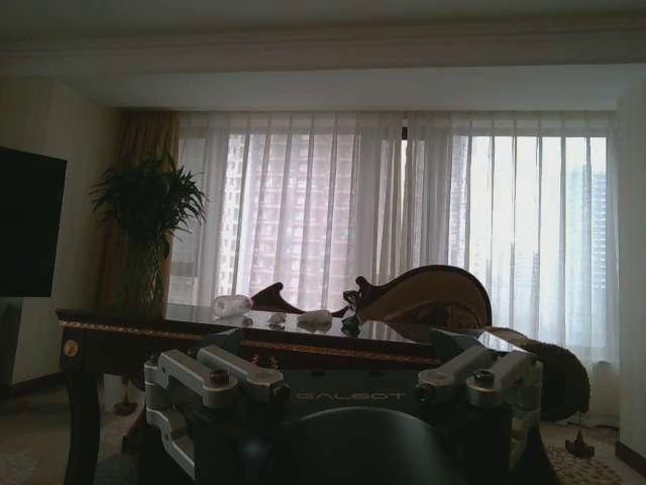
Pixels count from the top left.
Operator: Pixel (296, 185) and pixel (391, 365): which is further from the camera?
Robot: pixel (296, 185)
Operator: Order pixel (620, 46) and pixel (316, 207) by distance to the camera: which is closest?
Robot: pixel (620, 46)
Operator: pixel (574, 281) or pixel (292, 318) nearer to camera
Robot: pixel (292, 318)
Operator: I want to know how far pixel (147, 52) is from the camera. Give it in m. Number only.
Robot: 2.63
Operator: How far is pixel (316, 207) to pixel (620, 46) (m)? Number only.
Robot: 2.13
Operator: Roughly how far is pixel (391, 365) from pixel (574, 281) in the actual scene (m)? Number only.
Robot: 2.64
